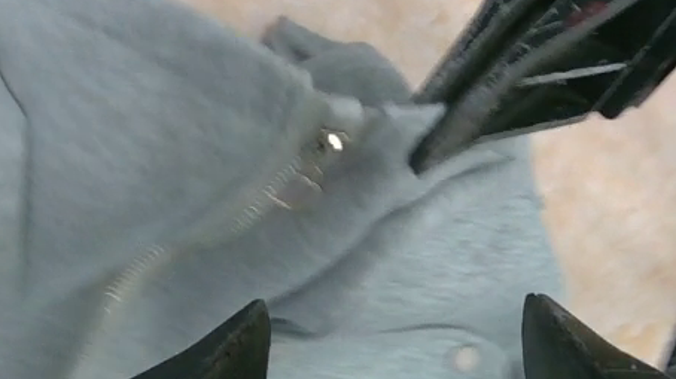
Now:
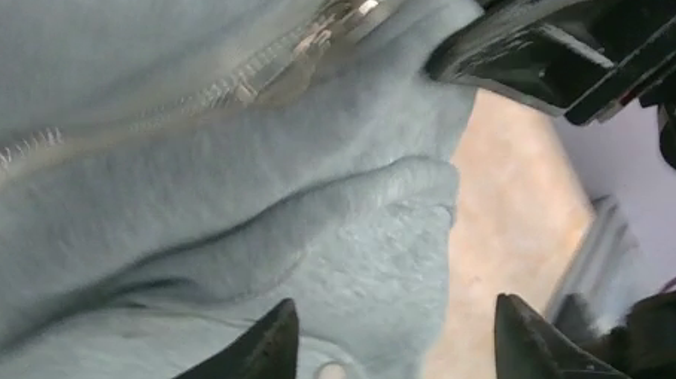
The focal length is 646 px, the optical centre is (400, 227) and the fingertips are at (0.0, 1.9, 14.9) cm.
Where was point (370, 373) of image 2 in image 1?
[502, 348]
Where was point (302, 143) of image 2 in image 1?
[329, 232]
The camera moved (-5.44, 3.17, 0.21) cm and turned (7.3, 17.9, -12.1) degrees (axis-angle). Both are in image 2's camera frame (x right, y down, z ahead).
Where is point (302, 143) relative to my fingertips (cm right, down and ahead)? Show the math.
Match in image 1: (329, 232)
Lens distortion: small
With the camera's turn undone = (329, 232) rotated by (-7.3, -17.9, 12.1) degrees = (101, 280)
Disparity in x = 101 - 302 = -201 px
Pixels from centre = 101 - 400 = -299 px
Depth = (focal length · move right - pixels from centre · move ahead) / disparity = (646 · (-5.44) - (-299) · 0.21) / (-201) = (-3514.24 - (-62.79)) / (-201) = -3451.45 / (-201) = 17.2 cm
Right of the camera = (x - centre x) · depth / focal length = (302 - 400) · 17.2 / 646 = -2.6 cm
Down from the camera = (y - centre y) · depth / focal length = (143 - 227) · 17.2 / 646 = -2.2 cm
From the fingertips = (right, down, depth) - fingertips = (-2.6, -2.2, 17.2) - (0.0, 1.9, 14.9) = (-2.6, -4.1, 2.3) cm
Between the fingers? no
